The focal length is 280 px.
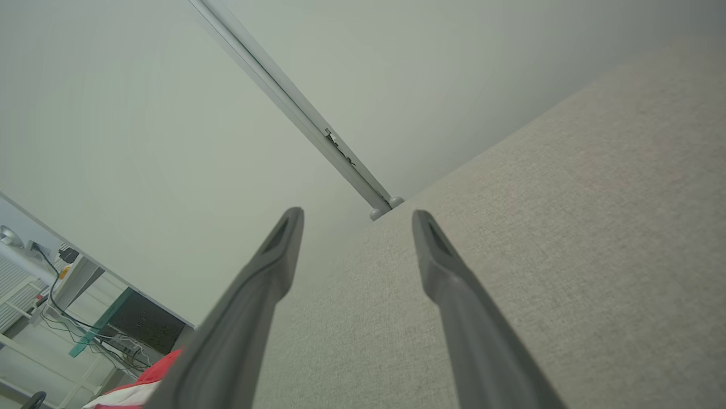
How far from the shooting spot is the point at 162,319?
2.090m

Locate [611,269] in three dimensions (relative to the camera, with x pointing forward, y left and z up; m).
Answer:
(0.178, -0.170, -0.046)

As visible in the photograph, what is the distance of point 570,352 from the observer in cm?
16.2

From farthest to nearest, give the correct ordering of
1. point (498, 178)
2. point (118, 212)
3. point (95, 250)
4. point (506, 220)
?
point (95, 250) > point (118, 212) > point (498, 178) > point (506, 220)

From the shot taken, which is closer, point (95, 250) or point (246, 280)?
point (246, 280)

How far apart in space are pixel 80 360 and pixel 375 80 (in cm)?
359.1

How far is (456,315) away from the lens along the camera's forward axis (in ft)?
0.228

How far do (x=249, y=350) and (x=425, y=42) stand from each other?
25.24 inches

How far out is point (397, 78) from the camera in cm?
60.5

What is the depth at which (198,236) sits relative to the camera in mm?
900

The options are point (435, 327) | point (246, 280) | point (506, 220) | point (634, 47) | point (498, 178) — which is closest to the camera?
point (246, 280)

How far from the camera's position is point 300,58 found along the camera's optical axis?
0.601 m

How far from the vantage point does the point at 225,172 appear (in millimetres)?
766

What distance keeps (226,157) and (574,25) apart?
848mm

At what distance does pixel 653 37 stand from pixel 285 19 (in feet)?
2.458

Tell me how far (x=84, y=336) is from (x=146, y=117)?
1.948m

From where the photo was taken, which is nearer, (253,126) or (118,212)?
(253,126)

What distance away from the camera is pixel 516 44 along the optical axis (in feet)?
1.804

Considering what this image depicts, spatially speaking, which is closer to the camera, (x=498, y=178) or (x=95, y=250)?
(x=498, y=178)

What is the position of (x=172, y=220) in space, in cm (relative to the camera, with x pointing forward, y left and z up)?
(87.3, 60.2, -6.0)

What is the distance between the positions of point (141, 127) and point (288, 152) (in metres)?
0.398

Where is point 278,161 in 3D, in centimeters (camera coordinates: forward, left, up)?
(73.4, 21.8, 10.8)

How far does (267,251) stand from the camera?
0.273 feet
